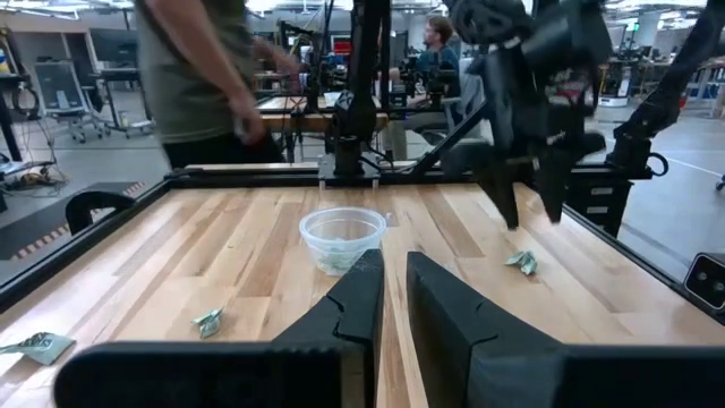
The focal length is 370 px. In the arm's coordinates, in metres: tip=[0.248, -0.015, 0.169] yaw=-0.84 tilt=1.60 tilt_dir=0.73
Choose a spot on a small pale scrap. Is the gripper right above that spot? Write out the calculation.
Small pale scrap: pixel (43, 346)
Spot straight below the gripper: below the image
Gap right in the image ~ -0.302 m
Gap up in the image ~ 0.169 m
Image right, in the arm's axes = (cos(yaw), sin(yaw)) = (cos(-0.84), sin(-0.84)) = (0.667, -0.745)
Image up, in the arm's axes = (-sin(yaw), cos(yaw)) = (0.745, 0.667)
Move = gap right * image right + gap up * image up = -0.302 * (0.667, -0.745) + 0.169 * (0.745, 0.667) = (-0.076, 0.338) m
Target = tip + move = (0.248, -0.015) + (-0.076, 0.338) = (0.172, 0.323) m
Length of the move = sqrt((-0.076)**2 + 0.338**2) = 0.346 m
Lined up (within 0.02 m)? 0.346 >= 0.02, so no
